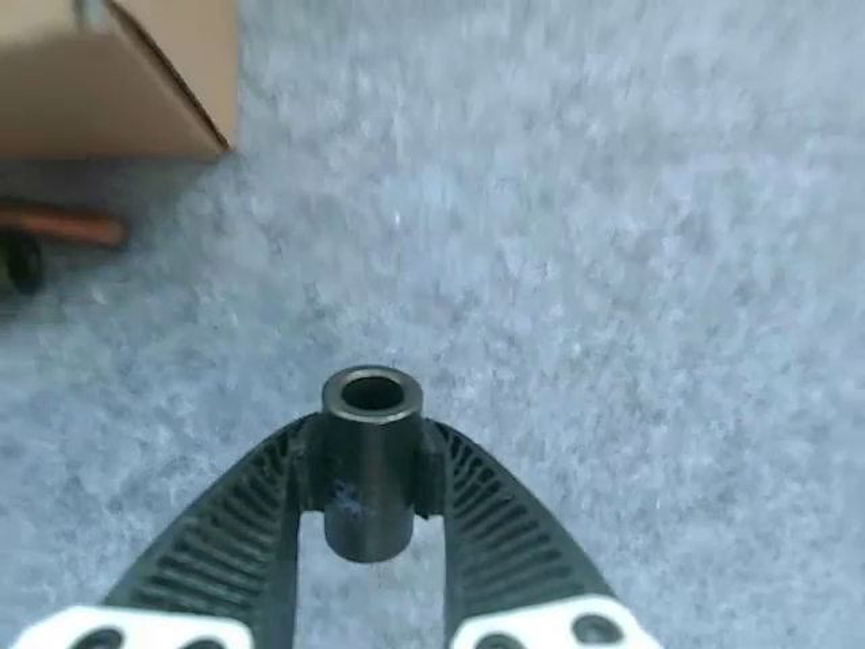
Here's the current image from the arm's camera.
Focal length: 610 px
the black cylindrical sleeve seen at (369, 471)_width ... 1.6 cm
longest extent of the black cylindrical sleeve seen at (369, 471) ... 3.8 cm
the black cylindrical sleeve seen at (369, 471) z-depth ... 10.9 cm
